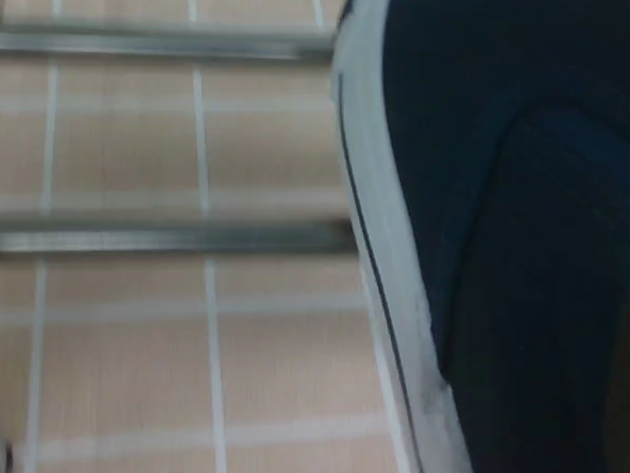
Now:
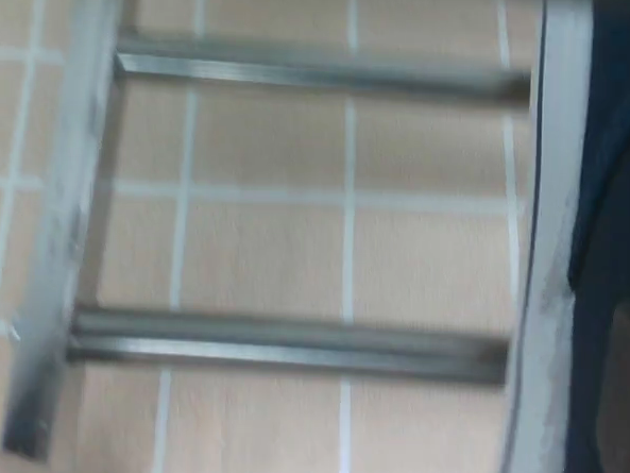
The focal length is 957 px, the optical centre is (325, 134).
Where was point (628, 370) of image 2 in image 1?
on the gripper
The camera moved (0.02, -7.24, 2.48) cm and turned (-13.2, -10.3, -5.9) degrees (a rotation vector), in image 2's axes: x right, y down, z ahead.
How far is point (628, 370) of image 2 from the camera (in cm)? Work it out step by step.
Same point in image 1: it moves with the camera, so can't triangulate
Depth by eye ≈ 10.8 cm
